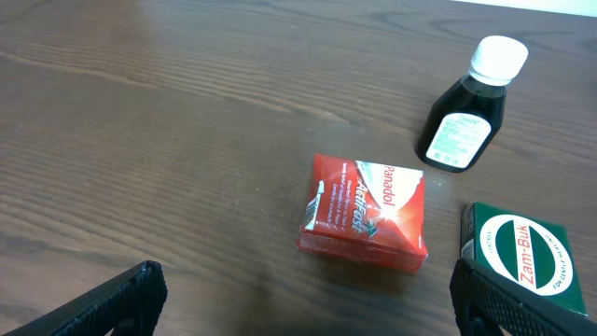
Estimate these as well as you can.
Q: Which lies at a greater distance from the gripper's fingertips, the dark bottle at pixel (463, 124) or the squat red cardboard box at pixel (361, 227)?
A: the dark bottle
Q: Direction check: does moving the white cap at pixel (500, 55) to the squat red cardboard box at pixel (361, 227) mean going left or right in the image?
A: left
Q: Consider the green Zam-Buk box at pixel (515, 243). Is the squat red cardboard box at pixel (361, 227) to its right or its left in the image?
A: left
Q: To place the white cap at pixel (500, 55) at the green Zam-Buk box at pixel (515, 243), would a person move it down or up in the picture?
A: down
